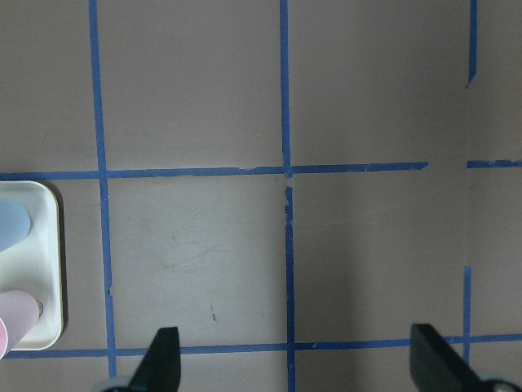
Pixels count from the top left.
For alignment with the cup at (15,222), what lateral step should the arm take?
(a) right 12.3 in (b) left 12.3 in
b
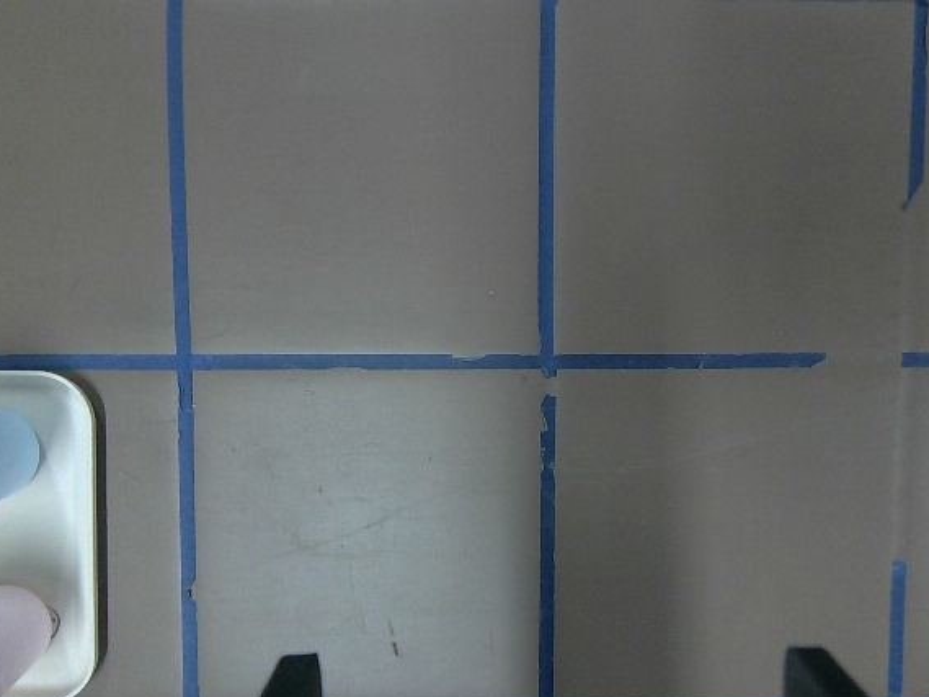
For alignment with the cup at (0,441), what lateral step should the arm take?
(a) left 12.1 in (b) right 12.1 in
a
